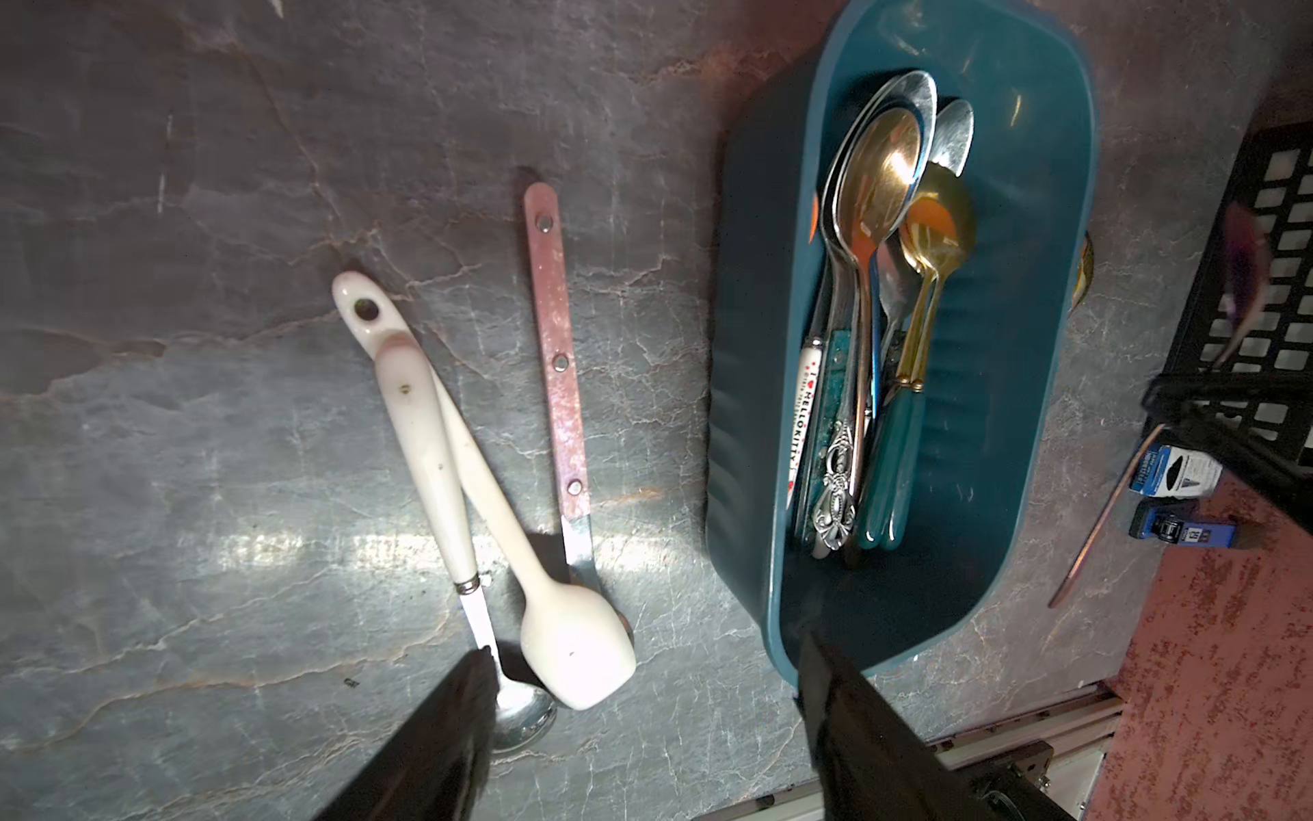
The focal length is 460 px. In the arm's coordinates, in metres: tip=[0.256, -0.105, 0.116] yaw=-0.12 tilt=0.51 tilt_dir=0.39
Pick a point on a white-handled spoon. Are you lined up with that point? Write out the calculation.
White-handled spoon: at (420, 398)
Spot straight below the gripper: (537, 485)
Error right in the picture ≈ -0.038 m
Error up in the picture ≈ 0.040 m
Picture right, in the arm's axes = (cos(yaw), sin(yaw)) = (cos(-0.12), sin(-0.12)) = (0.993, -0.120)
Picture up, in the arm's axes = (-sin(yaw), cos(yaw)) = (0.120, 0.993)
Move = error right × picture right + error up × picture up = -0.038 × (0.993, -0.120) + 0.040 × (0.120, 0.993) = (-0.033, 0.044) m
Target = tip + move = (0.256, -0.105) + (-0.033, 0.044) = (0.223, -0.061) m
Length of the move = √((-0.033)² + 0.044²) = 0.055 m
Lined up (within 0.02 m)? 0.055 ≥ 0.02, so no
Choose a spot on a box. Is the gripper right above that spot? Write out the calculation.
Box: at (739, 398)
Spot straight below the gripper: (537, 485)
Error right in the picture ≈ 0.070 m
Error up in the picture ≈ 0.034 m
Picture right, in the arm's axes = (cos(yaw), sin(yaw)) = (cos(-0.12), sin(-0.12)) = (0.993, -0.120)
Picture up, in the arm's axes = (-sin(yaw), cos(yaw)) = (0.120, 0.993)
Move = error right × picture right + error up × picture up = 0.070 × (0.993, -0.120) + 0.034 × (0.120, 0.993) = (0.074, 0.025) m
Target = tip + move = (0.256, -0.105) + (0.074, 0.025) = (0.330, -0.080) m
Length of the move = √(0.074² + 0.025²) = 0.078 m
Lined up (within 0.02 m)? 0.078 ≥ 0.02, so no
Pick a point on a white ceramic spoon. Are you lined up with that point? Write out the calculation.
White ceramic spoon: at (576, 639)
Spot straight below the gripper: (537, 485)
Error right in the picture ≈ 0.006 m
Error up in the picture ≈ -0.052 m
Picture right, in the arm's axes = (cos(yaw), sin(yaw)) = (cos(-0.12), sin(-0.12)) = (0.993, -0.120)
Picture up, in the arm's axes = (-sin(yaw), cos(yaw)) = (0.120, 0.993)
Move = error right × picture right + error up × picture up = 0.006 × (0.993, -0.120) + (-0.052) × (0.120, 0.993) = (0.000, -0.052) m
Target = tip + move = (0.256, -0.105) + (0.000, -0.052) = (0.256, -0.157) m
Length of the move = √(0.000² + (-0.052)²) = 0.052 m
Lined up (within 0.02 m)? 0.052 ≥ 0.02, so no
